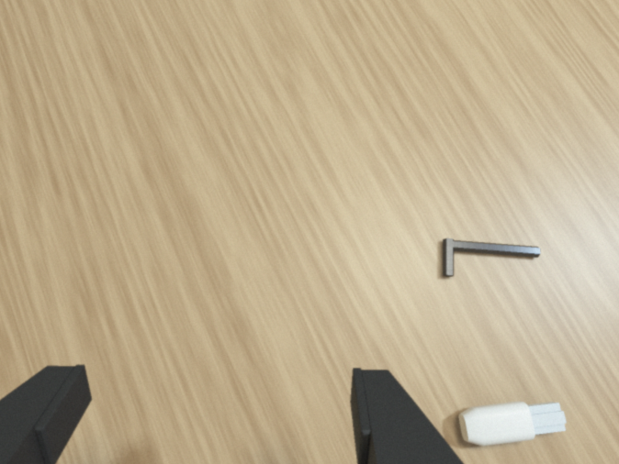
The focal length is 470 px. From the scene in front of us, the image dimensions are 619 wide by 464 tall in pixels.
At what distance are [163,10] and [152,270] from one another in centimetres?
15.5

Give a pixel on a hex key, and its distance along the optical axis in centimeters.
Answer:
(481, 248), 23.5 centimeters

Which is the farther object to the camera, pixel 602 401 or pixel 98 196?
pixel 98 196

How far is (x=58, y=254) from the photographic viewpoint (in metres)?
0.239

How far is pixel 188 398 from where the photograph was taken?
221mm

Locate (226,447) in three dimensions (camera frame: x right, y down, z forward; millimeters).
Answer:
(-38, 98, 215)

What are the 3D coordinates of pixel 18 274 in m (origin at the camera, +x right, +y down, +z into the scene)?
(-0.145, 0.021, 0.236)

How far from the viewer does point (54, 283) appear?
0.771 feet

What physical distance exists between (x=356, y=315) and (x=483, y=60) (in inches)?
6.41

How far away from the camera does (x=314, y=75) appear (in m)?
0.267

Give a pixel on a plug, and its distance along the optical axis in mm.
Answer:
(510, 422), 206 mm

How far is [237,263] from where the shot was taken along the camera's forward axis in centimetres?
23.8

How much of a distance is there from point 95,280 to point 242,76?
13.5 cm

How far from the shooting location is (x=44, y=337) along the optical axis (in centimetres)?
22.8

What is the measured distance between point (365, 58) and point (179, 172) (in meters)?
0.123

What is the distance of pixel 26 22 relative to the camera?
0.907 feet

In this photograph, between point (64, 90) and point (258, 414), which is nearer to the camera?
point (258, 414)

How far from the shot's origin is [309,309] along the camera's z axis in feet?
0.760
